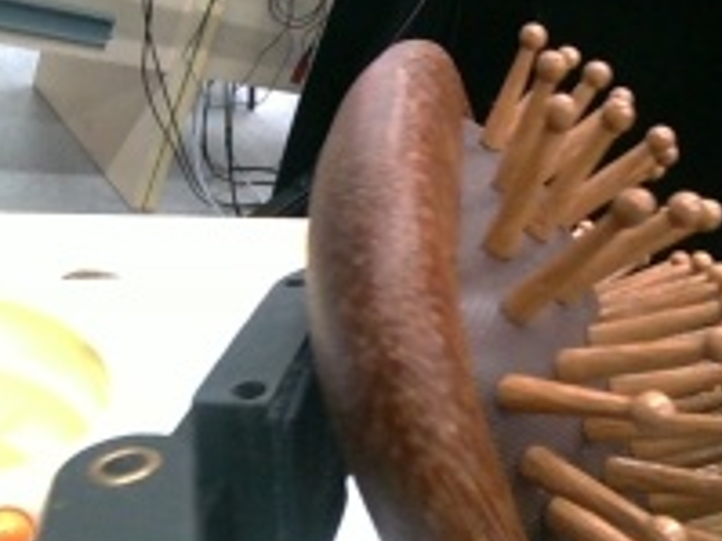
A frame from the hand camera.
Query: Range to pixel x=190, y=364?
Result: 435mm
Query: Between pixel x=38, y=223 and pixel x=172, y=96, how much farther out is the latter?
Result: 1130mm
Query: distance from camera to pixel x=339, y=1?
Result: 1419mm
